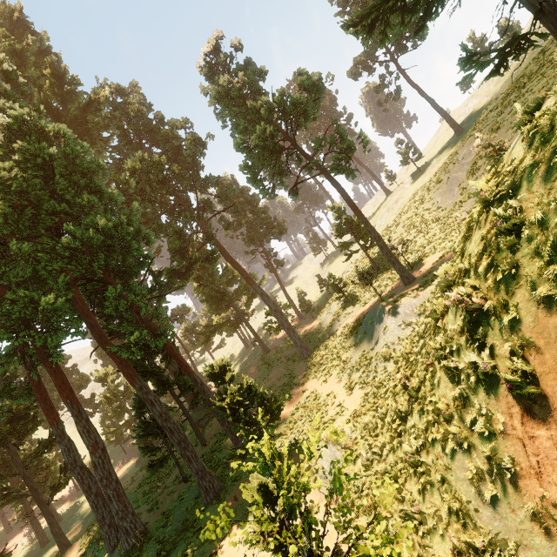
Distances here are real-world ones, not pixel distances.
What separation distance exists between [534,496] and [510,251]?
4358mm

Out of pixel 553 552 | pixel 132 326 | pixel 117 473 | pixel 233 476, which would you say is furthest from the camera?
pixel 117 473

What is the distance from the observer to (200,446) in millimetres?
23172

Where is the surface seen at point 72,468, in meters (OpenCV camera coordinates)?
(-12.00, 11.09, 16.23)

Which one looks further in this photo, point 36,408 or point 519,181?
point 36,408

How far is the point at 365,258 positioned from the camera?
3556cm

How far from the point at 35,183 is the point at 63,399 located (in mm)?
11429

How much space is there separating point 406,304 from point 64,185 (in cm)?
2076

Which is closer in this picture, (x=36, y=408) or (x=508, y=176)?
(x=508, y=176)

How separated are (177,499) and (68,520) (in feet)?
100

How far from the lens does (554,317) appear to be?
170 inches

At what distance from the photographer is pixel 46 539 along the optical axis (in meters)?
29.9

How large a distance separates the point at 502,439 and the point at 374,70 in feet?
174

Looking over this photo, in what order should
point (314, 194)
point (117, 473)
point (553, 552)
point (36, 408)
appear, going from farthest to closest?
point (314, 194) → point (117, 473) → point (36, 408) → point (553, 552)

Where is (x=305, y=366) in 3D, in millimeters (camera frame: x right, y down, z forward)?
(2383, 7930, 25000)

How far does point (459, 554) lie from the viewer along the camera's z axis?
623 centimetres

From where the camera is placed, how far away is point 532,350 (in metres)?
4.76

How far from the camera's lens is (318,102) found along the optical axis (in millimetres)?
19281

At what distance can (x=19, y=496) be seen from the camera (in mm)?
23766

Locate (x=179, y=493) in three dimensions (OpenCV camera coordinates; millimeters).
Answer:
(-5708, 12397, 16094)

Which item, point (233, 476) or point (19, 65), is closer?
point (233, 476)

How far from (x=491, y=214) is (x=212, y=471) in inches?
782

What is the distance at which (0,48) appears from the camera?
81.3 ft
